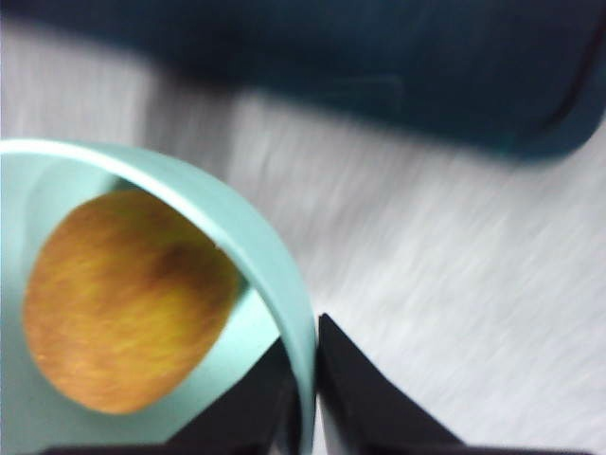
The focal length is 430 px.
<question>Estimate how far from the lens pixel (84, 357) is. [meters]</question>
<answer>0.111</answer>
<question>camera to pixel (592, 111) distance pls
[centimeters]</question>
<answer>16.1</answer>
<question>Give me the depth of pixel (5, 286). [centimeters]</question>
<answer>13.1</answer>
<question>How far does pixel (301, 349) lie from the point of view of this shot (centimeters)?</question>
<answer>8.9</answer>
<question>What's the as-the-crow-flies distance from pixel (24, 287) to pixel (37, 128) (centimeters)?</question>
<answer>8.9</answer>
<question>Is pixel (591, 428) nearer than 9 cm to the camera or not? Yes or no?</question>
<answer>No.</answer>
